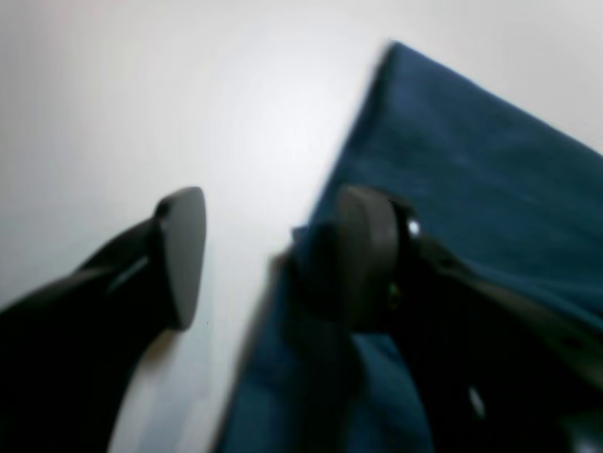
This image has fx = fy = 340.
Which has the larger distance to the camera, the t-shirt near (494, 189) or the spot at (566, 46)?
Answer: spot at (566, 46)
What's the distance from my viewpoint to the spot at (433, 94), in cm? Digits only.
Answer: 17.5
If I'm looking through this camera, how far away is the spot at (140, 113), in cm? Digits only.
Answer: 14.0
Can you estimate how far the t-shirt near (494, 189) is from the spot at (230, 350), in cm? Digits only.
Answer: 14.2
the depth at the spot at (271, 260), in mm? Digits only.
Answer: 138
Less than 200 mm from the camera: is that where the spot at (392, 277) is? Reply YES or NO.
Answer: YES
